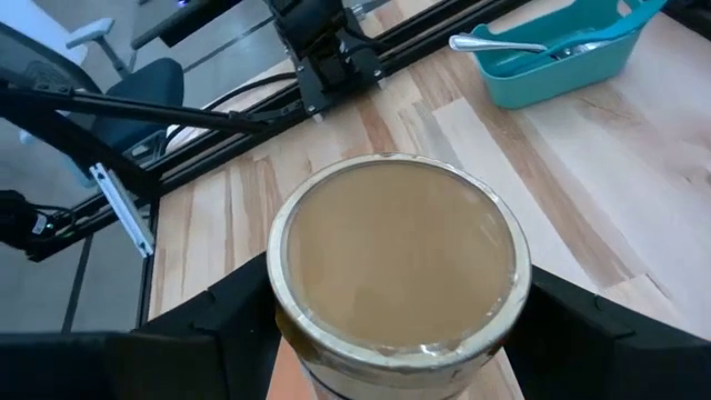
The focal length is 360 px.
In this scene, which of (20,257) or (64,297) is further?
(20,257)

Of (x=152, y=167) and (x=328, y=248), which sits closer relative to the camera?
(x=328, y=248)

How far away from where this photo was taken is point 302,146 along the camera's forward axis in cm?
52.8

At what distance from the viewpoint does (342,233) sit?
8.9cm

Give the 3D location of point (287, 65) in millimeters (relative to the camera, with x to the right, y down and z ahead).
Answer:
(-125, -246, 648)

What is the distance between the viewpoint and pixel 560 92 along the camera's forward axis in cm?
39.1

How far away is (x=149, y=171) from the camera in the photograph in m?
0.595

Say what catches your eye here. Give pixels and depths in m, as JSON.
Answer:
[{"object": "lid", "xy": [400, 256], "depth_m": 0.084}]

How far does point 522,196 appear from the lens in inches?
14.19

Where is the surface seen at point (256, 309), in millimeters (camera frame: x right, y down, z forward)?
(-21, 22, 75)

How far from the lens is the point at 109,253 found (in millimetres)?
1998

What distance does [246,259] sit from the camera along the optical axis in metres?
0.465

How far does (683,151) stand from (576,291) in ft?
1.163

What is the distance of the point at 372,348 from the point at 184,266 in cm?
50.3

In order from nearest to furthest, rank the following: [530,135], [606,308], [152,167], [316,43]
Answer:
[606,308] < [530,135] < [316,43] < [152,167]

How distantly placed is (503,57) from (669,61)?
160 millimetres

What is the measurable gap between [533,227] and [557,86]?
160mm

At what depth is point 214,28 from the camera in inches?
111.34
